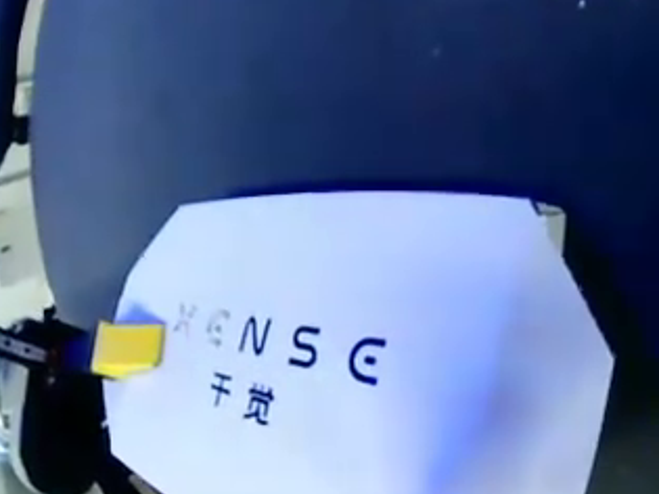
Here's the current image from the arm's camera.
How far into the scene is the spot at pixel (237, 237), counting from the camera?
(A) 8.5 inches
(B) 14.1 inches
A
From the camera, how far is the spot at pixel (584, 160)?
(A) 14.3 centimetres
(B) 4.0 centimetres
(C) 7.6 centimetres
A
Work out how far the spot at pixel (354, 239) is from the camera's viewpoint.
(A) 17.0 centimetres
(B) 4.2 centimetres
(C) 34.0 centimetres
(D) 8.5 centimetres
A
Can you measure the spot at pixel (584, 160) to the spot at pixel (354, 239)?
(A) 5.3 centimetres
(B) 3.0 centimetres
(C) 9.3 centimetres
C
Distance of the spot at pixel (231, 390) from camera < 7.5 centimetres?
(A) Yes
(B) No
B
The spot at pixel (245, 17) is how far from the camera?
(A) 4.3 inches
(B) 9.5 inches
B
